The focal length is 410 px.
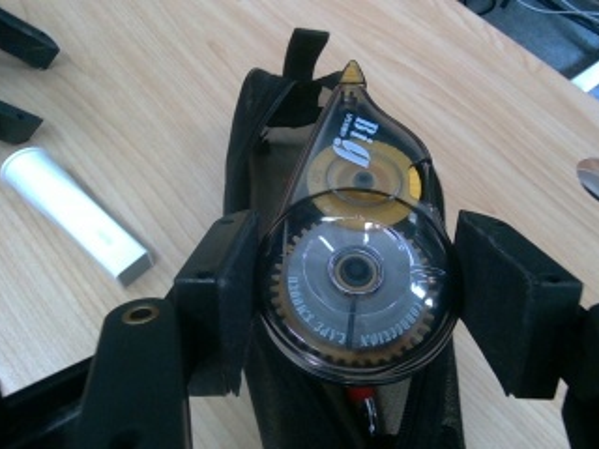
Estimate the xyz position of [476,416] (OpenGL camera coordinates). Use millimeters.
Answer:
(89, -97, -201)

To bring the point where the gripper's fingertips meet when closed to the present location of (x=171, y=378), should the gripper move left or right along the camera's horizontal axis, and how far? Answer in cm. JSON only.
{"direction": "left", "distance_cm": 3.0}

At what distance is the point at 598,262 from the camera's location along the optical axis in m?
0.259

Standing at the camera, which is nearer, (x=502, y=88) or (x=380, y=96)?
(x=380, y=96)

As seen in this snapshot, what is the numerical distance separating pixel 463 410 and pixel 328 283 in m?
0.159

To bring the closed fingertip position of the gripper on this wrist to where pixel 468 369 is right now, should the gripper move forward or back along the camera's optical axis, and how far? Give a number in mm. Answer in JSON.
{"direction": "forward", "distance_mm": 100}

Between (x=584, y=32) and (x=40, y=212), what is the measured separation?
1.979 m

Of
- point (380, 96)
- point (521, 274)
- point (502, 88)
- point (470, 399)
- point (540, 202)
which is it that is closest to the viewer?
point (521, 274)

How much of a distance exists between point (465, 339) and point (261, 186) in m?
0.148

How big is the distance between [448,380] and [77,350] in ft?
0.542

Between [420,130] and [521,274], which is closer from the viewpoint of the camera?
[521,274]

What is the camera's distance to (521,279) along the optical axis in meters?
0.070

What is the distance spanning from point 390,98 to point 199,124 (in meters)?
0.146

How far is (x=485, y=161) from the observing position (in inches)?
11.50

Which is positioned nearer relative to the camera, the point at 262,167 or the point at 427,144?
the point at 262,167

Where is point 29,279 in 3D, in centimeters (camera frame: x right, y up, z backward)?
(-13.5, -2.8, -20.8)

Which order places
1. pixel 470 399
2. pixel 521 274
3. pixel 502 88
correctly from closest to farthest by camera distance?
pixel 521 274 → pixel 470 399 → pixel 502 88

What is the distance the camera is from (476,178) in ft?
0.926

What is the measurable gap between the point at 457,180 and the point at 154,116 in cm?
21.0

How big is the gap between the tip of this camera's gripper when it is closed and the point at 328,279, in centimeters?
2.5

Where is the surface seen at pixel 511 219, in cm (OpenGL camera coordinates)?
(14.3, 0.3, -26.8)

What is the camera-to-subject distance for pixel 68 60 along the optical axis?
0.288 m

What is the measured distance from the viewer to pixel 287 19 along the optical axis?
0.346m

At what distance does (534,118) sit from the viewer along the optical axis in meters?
0.325

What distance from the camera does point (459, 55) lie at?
1.164 feet

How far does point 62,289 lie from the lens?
208 mm

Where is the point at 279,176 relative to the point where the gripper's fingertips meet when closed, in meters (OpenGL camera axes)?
(-0.025, 0.037, -0.146)
